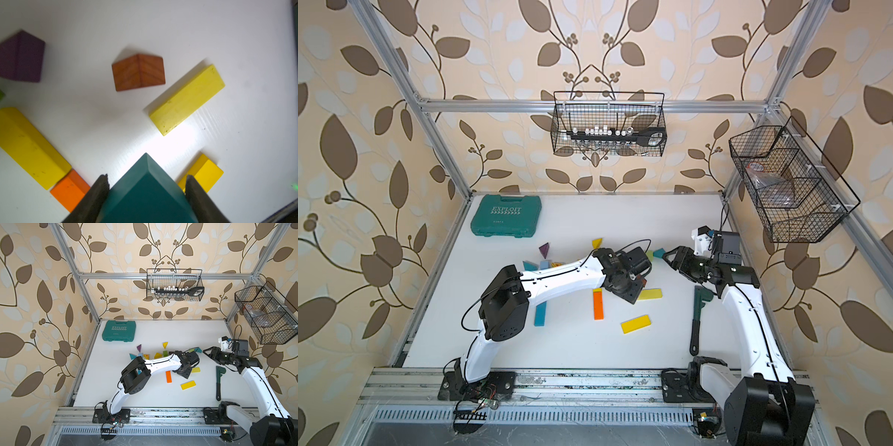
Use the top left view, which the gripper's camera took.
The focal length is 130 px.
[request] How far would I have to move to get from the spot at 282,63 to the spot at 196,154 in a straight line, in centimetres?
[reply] roughly 15.1 centimetres
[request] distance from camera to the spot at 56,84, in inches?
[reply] Approximately 5.3 inches.
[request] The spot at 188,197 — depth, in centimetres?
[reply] Somewhere near 7.1 centimetres.
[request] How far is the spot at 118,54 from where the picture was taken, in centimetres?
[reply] It's about 13.6 centimetres away.
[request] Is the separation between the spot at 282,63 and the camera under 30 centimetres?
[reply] yep
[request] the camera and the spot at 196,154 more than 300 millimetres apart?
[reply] nope
